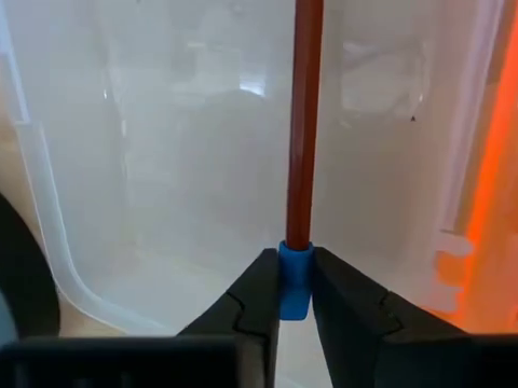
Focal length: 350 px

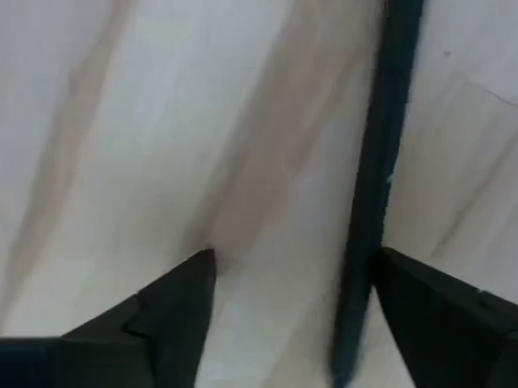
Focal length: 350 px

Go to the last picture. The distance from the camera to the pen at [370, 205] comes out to eight centimetres.
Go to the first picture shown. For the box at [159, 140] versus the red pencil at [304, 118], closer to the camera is the red pencil.
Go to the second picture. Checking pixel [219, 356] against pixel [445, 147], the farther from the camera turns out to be pixel [219, 356].
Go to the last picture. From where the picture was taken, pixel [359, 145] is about eight centimetres away.
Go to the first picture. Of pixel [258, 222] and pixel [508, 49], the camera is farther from pixel [258, 222].
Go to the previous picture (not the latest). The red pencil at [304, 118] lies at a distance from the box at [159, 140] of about six centimetres.
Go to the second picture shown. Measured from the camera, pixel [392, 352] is nine centimetres away.
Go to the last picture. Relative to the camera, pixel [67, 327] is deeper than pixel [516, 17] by three centimetres.
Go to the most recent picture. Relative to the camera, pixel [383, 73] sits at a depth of seven centimetres.
